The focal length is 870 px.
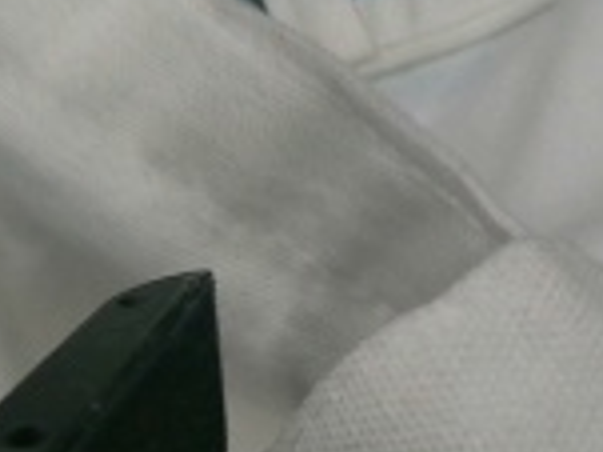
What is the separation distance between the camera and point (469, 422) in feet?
0.26

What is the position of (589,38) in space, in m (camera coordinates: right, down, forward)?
(0.072, -0.047, 0.212)

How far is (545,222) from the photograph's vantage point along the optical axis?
201 millimetres

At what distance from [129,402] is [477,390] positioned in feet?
0.10

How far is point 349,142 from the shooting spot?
5.51 inches

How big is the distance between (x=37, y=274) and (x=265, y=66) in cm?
7.4

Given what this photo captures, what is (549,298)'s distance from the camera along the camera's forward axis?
8.2cm

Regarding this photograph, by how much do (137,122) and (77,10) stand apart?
2.2 cm

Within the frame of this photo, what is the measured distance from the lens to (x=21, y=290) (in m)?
0.19

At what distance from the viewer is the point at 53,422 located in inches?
2.90

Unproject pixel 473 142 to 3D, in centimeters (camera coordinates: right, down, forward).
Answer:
(4.5, -2.2, 22.4)

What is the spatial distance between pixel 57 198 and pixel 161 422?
9.5 cm

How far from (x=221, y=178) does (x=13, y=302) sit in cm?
6.1

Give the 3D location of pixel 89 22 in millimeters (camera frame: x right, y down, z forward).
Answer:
(-36, -36, 163)

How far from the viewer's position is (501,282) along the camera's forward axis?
8.4 cm

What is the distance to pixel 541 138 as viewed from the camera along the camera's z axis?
20.9cm

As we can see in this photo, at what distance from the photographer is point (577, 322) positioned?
0.08m
